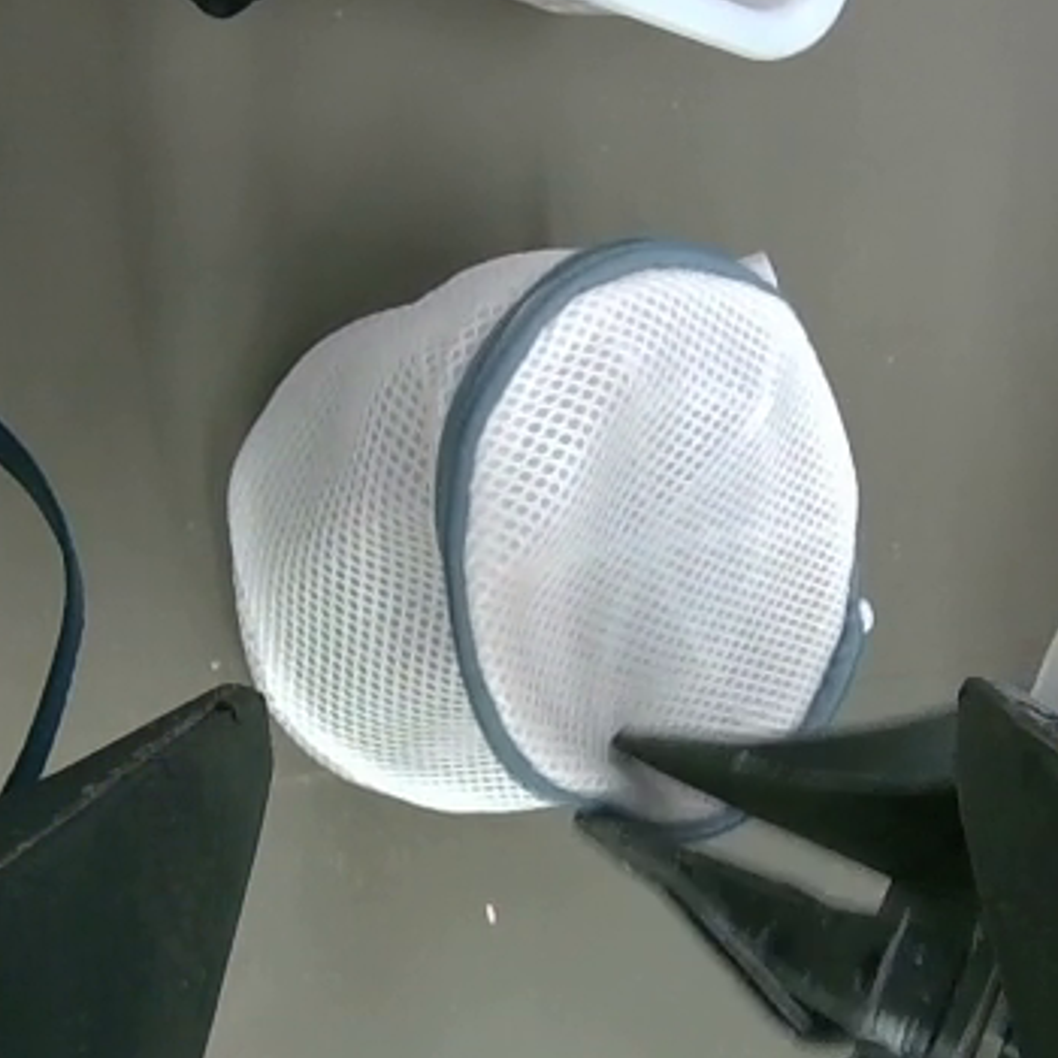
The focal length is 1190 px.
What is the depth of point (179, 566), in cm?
36.7
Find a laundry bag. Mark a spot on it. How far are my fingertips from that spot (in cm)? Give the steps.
Where the fingertips would meet: at (606, 710), depth ≈ 14.9 cm
Laundry bag: at (545, 503), depth ≈ 27.5 cm
Forward = object depth − fingertip depth = 27.5 − 14.9 = 12.6 cm
Right of the fingertips ≈ -1.3 cm
Down from the fingertips ≈ -3.2 cm
Total distance = √(forward² + right² + down²) = √(12.6² + (-1.3)² + (-3.2)²) = 13.1 cm
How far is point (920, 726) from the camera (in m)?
0.247
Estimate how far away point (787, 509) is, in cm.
35.1
